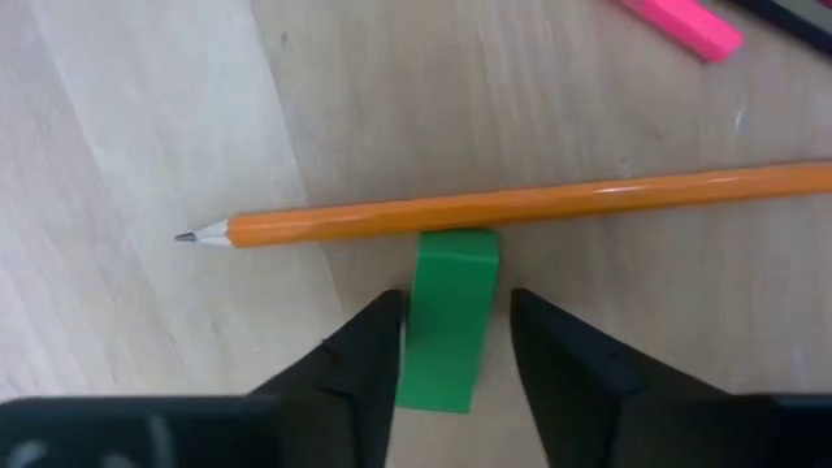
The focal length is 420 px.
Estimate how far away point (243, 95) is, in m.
0.088
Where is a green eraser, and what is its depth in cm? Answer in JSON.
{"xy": [447, 324], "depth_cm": 9.2}
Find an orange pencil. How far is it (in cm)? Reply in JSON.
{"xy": [521, 207], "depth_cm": 9.4}
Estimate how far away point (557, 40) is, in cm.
8.7
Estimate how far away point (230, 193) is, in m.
0.094
